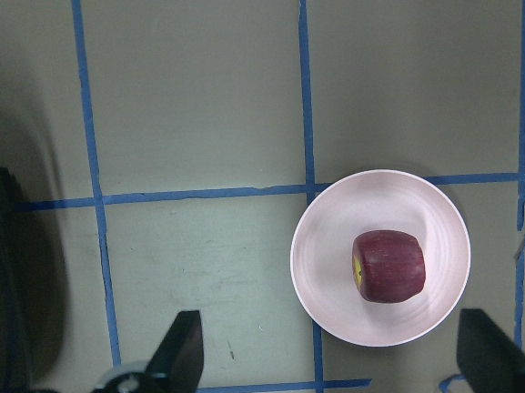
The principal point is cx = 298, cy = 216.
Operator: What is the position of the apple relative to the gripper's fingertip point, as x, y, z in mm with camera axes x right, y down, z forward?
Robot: (74, 0, 252)
